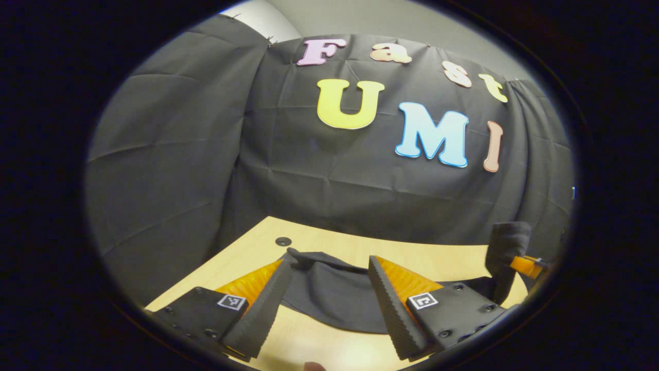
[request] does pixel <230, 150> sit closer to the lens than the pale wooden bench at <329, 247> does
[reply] Nope.
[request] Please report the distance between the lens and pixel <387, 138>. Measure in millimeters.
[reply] 739 millimeters.
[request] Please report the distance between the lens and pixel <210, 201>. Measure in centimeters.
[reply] 86.3 centimeters.
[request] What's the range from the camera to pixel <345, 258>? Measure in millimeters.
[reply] 525 millimeters.
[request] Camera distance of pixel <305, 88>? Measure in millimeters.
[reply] 812 millimeters.
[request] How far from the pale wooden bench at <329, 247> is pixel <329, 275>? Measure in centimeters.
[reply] 20.4 centimeters.
